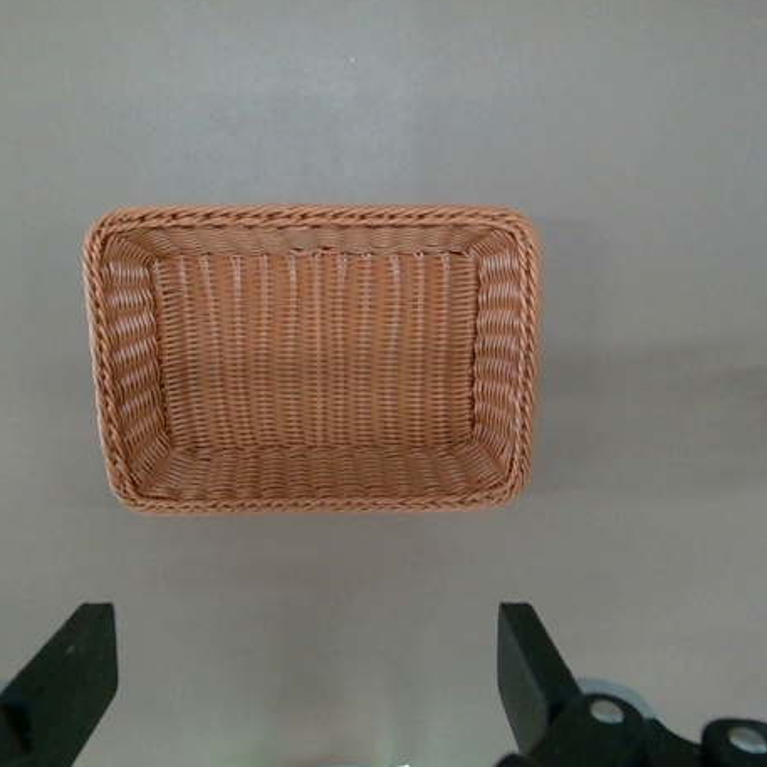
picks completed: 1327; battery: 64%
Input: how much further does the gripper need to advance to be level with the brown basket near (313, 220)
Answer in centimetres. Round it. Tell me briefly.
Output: 34 cm forward.
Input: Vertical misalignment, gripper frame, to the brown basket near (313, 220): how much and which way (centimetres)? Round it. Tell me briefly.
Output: 15 cm up.
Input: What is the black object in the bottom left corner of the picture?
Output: It is one of the gripper's fingers.
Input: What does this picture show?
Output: An empty brown woven basket sits on a plain grey surface, with two black gripper fingers visible at the bottom of the view.
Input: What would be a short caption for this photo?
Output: Empty woven basket on grey surface
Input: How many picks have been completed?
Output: 1327 picks have been completed.
